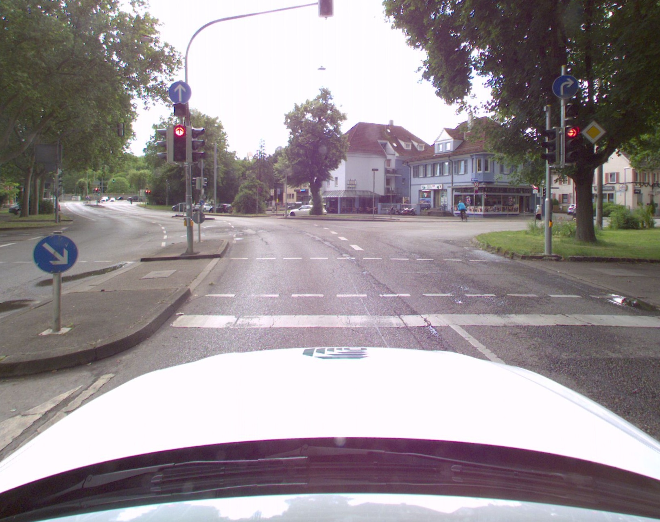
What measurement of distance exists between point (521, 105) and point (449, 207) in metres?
34.7

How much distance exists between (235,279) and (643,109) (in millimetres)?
13065

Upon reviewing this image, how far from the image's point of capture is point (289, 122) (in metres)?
37.3

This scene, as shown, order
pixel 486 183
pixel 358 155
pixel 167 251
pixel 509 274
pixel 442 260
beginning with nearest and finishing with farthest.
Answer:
pixel 509 274, pixel 442 260, pixel 167 251, pixel 486 183, pixel 358 155

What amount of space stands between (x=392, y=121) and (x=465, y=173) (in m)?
23.8

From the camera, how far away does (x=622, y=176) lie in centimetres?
4974

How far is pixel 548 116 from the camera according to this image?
497 inches

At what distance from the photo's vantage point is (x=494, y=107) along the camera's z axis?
51.4 ft

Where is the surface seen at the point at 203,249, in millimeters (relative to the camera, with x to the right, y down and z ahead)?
(-3659, -359, 11498)

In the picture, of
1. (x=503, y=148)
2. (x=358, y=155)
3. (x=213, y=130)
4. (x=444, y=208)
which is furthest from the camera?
(x=213, y=130)

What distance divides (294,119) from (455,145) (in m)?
21.8

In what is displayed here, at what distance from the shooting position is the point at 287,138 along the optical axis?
3449 centimetres

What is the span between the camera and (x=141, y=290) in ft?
20.6

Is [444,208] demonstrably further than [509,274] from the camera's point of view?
Yes

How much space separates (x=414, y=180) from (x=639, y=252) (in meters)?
42.5

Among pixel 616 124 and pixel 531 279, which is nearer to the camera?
pixel 531 279

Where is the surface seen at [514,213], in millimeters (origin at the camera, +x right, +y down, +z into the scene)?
(20987, -5385, 44654)

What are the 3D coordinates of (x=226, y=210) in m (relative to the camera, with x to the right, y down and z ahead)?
(-14.02, -6.78, 52.78)

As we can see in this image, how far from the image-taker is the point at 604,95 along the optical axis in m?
11.9

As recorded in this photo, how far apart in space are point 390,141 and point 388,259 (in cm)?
5380

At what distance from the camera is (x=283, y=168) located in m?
38.4

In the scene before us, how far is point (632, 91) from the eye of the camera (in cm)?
1117

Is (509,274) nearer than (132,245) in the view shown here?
Yes
